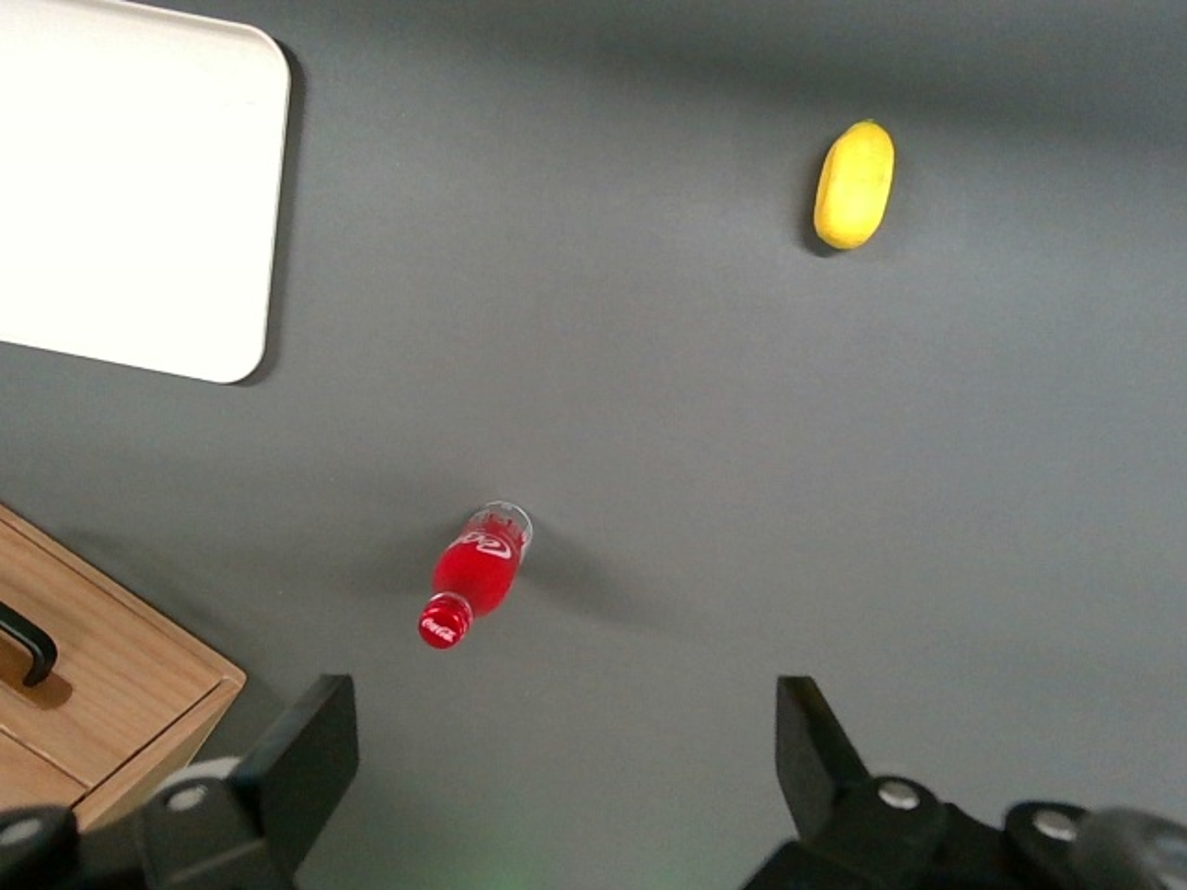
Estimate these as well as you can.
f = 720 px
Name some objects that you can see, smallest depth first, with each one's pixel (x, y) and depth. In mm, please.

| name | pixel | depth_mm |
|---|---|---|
| red soda bottle | [475, 573] | 475 |
| yellow mango | [857, 171] | 504 |
| wooden drawer cabinet | [128, 698] | 540 |
| white tray | [141, 147] | 554 |

